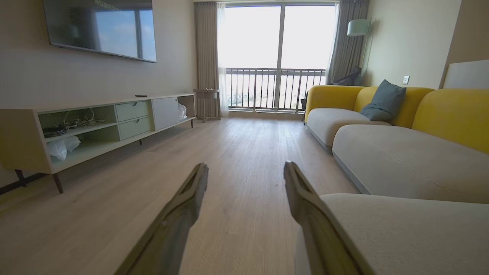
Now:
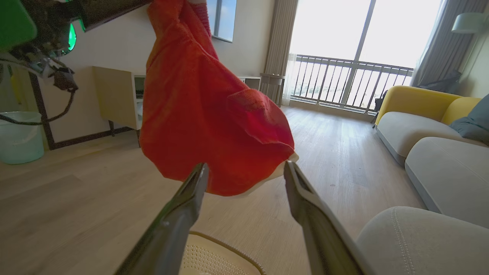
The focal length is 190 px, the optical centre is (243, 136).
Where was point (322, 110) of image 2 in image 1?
[259, 116]
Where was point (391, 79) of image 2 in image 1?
[309, 80]
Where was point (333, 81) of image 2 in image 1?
[263, 88]
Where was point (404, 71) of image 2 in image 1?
[318, 72]
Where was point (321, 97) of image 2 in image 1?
[256, 105]
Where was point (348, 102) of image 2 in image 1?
[280, 105]
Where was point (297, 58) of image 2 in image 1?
[227, 71]
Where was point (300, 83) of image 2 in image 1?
[235, 93]
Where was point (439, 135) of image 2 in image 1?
[351, 122]
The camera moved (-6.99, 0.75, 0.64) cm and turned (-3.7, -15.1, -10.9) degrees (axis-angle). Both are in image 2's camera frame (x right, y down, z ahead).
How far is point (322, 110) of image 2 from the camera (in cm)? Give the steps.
Match in image 1: (259, 116)
Lens distortion: small
Corrected for the turn = (259, 116) rotated by (3.7, 15.1, 10.9) degrees = (317, 110)
Parallax in x = 317 - 322 = -5 px, too small to triangulate
Depth ≈ 322.1 cm
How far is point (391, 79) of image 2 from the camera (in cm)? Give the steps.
Match in image 1: (309, 80)
Lens distortion: small
Corrected for the turn = (309, 80) rotated by (3.7, 15.1, 10.9) degrees = (388, 78)
Parallax in x = 388 - 391 = -3 px, too small to triangulate
Depth ≈ 280.2 cm
